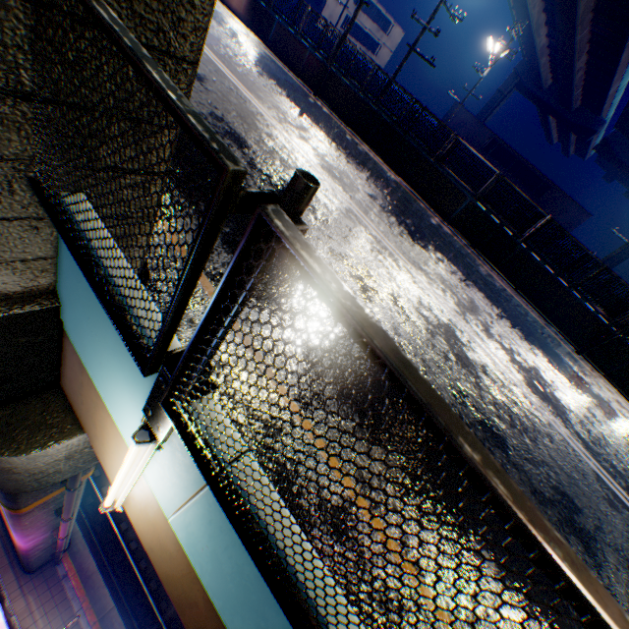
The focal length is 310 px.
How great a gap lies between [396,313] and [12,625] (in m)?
17.7

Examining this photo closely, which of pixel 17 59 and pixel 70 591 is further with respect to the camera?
pixel 70 591

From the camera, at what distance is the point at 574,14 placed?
2400 centimetres

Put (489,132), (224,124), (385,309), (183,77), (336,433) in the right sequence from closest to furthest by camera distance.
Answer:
1. (183,77)
2. (336,433)
3. (385,309)
4. (224,124)
5. (489,132)

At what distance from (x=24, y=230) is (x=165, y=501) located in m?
2.14

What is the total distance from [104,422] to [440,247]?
432 inches

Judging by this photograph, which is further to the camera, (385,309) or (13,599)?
(13,599)

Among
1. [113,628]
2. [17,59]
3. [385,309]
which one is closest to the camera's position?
[17,59]

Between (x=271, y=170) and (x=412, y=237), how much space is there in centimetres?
500

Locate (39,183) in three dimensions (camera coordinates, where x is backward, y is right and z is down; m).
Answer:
(-1.89, -1.65, -0.79)

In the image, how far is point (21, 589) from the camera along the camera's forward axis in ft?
39.7

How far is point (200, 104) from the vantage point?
301 inches

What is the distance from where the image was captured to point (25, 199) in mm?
1974

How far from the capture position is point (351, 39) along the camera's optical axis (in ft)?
156

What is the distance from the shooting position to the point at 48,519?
791 cm

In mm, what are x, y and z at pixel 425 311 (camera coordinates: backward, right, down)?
(-7184, 2525, -79)

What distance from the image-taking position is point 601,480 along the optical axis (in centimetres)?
667

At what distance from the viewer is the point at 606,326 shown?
11.6 metres

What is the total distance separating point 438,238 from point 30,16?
39.4 ft

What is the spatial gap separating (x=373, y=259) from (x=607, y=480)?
6.98m

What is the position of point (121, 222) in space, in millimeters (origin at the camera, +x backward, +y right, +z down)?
(-2549, -1565, -745)

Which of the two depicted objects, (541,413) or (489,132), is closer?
(541,413)

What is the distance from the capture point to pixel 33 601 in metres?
12.1
